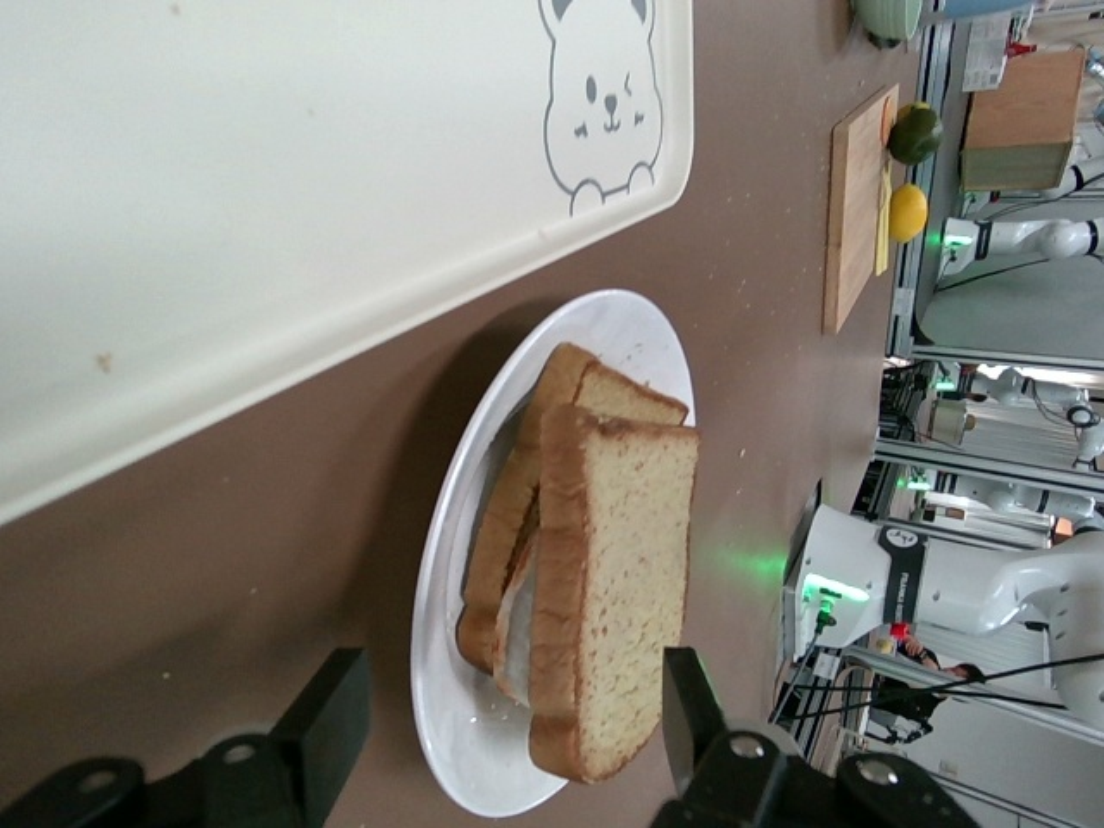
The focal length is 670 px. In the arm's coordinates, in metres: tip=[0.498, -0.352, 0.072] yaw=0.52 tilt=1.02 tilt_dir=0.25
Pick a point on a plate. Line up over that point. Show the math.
Plate: at (473, 732)
Spot straight below the gripper: (312, 586)
Gap right in the picture ≈ 0.042 m
Gap up in the picture ≈ -0.078 m
Picture right, in the arm's axes = (cos(yaw), sin(yaw)) = (cos(0.52), sin(0.52)) = (0.868, 0.497)
Picture up, in the arm's axes = (-sin(yaw), cos(yaw)) = (-0.497, 0.868)
Move = gap right · picture right + gap up · picture up = 0.042 · (0.868, 0.497) + (-0.078) · (-0.497, 0.868) = (0.075, -0.047) m
Target = tip + move = (0.498, -0.352) + (0.075, -0.047) = (0.573, -0.399) m
Distance to move = √(0.075² + (-0.047)²) = 0.089 m
Lined up already (within 0.02 m)? 0.089 ≥ 0.02, so no
